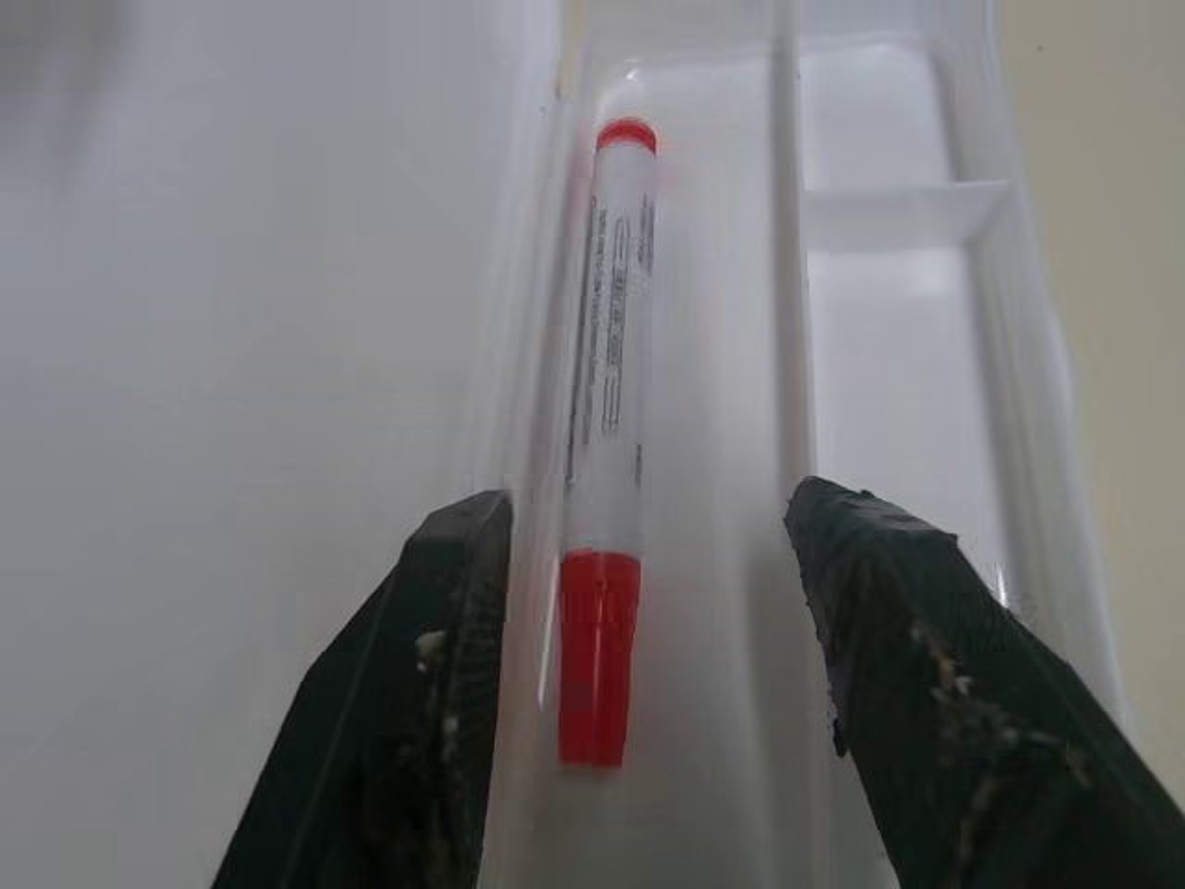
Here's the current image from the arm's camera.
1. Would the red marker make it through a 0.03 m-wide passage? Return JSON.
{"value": true}
